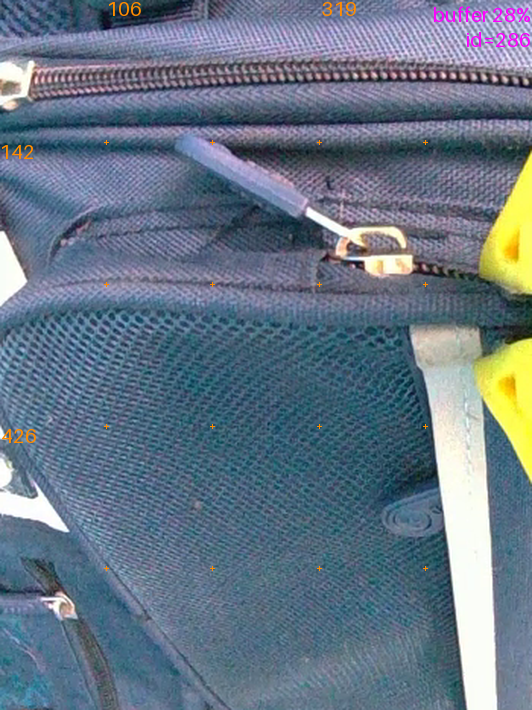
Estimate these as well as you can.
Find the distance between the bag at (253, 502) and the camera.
12.6 cm
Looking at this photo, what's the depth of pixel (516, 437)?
7.7 cm
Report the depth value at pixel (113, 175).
11.2 cm
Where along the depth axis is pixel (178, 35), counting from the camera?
10.8 cm
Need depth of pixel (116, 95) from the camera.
10.9 cm
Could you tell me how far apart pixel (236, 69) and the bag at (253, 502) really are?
8.5 cm
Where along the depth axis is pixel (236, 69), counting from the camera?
10.5 cm
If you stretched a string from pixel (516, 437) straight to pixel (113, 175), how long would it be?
8.4 cm
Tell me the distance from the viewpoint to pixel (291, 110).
10.5 cm
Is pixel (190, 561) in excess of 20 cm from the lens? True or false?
False
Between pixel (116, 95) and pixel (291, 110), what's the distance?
3.3 cm
